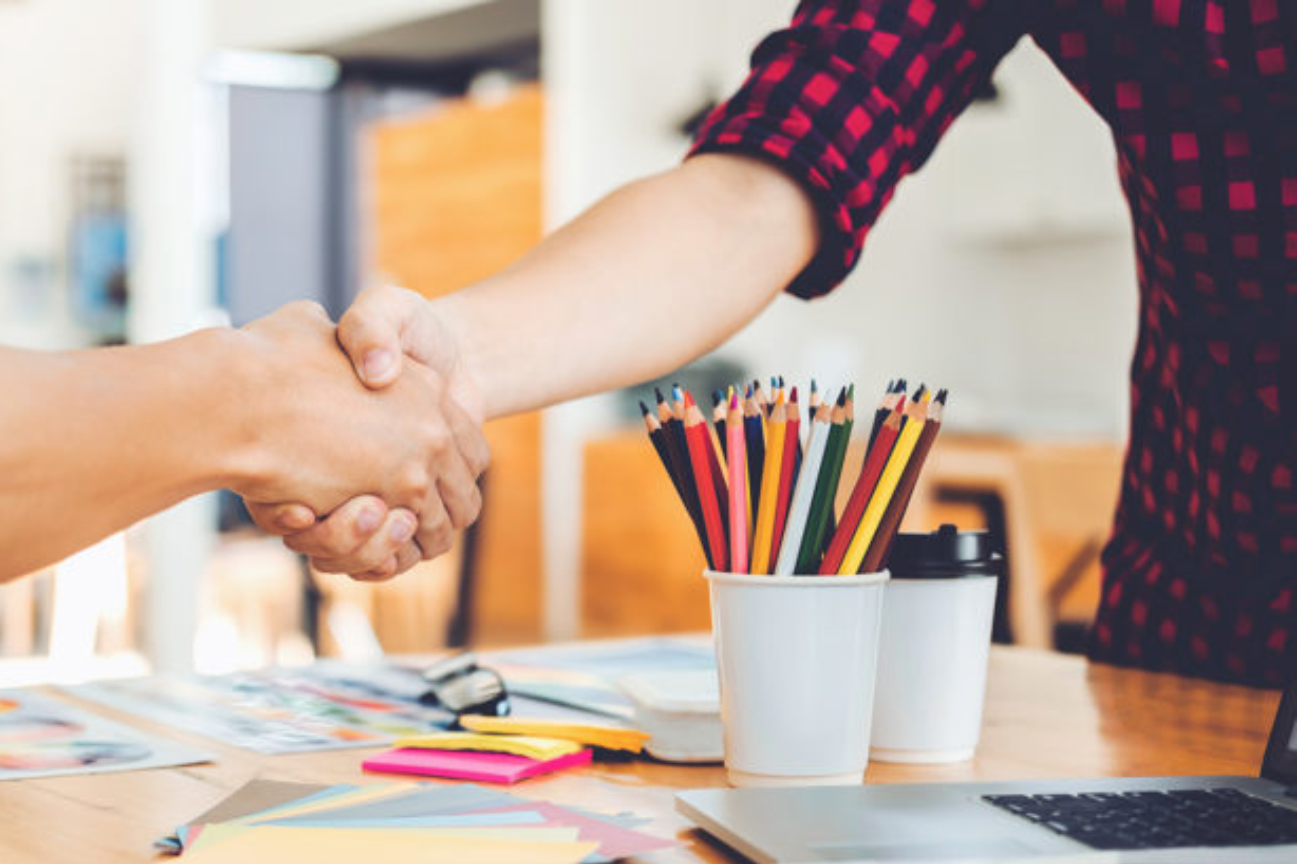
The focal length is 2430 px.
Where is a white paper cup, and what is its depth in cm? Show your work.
Position in the image: (934, 647)
Edge pixels: (917, 763), (951, 524)
Size in pixels = √((951 − 917)² + (763 − 524)²) = 241 px
True size ≈ 11.3 cm
Depth = focal length × true size / size in pixels = 2430 × 11.3 / 241 = 113.9 cm
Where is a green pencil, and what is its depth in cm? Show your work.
Position in the image: (824, 491)
Edge pixels: (805, 573), (848, 391)
Size in pixels = √((848 − 805)² + (573 − 391)²) = 187 px
True size ≈ 8.2 cm
Depth = focal length × true size / size in pixels = 2430 × 8.2 / 187 = 106.6 cm
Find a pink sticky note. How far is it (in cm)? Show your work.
Position in the image: (470, 763)
Edge pixels: (362, 763), (588, 763)
Size in pixels = 588 − 362 = 226 px
True size ≈ 10.3 cm
Depth = focal length × true size / size in pixels = 2430 × 10.3 / 226 = 110.7 cm
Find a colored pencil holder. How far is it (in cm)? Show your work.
Position in the image: (797, 674)
Edge pixels: (793, 784), (799, 577)
Size in pixels = √((799 − 793)² + (784 − 577)²) = 207 px
True size ≈ 9.1 cm
Depth = focal length × true size / size in pixels = 2430 × 9.1 / 207 = 106.8 cm
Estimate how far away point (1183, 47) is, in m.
1.29
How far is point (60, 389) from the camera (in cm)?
103.8
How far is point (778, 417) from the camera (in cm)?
107.9
